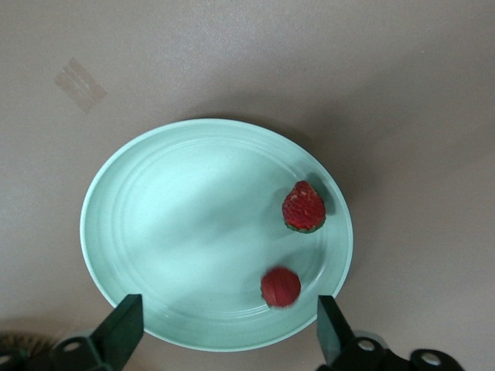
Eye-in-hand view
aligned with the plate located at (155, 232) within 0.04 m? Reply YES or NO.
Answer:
NO
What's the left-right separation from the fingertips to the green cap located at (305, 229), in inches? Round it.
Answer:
Right 2 in
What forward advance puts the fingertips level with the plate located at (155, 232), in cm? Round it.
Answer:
7 cm
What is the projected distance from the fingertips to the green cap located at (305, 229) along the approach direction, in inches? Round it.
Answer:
2 in
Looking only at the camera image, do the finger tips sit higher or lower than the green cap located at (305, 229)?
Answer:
Lower
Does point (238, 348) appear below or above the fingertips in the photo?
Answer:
Below
